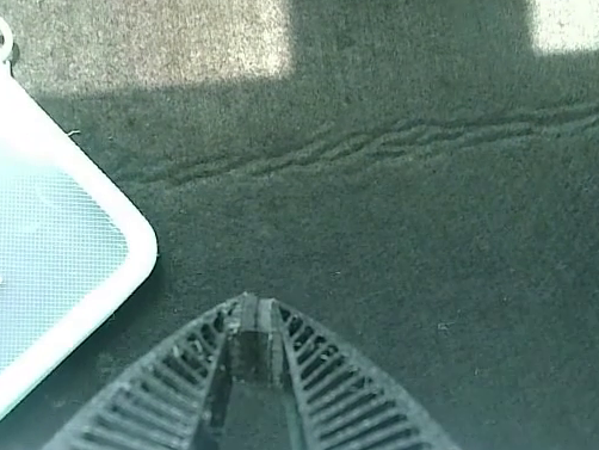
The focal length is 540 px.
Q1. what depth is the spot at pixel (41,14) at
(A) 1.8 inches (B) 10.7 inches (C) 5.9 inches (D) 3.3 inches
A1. B

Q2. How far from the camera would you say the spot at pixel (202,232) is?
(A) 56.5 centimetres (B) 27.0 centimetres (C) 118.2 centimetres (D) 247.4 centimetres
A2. B

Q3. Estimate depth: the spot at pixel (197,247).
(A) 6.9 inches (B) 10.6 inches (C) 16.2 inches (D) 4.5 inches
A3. B

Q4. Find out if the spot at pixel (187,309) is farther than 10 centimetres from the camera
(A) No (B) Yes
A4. B

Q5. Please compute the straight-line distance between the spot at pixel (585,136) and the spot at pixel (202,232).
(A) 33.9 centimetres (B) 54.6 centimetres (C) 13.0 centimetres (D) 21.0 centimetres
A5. D

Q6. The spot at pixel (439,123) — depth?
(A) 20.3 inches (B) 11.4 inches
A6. B

